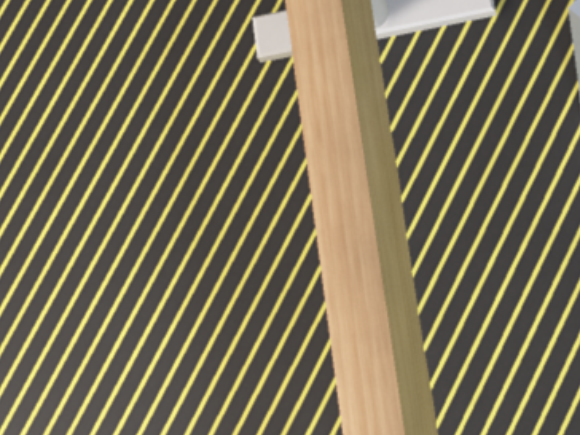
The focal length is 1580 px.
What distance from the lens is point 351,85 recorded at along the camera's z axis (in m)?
0.753

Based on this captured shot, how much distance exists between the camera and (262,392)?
0.996m

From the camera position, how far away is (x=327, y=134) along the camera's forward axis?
74.7 cm

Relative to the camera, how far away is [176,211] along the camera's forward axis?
1042 mm

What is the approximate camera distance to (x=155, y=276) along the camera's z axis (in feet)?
3.389

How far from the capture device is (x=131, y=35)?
3.561ft
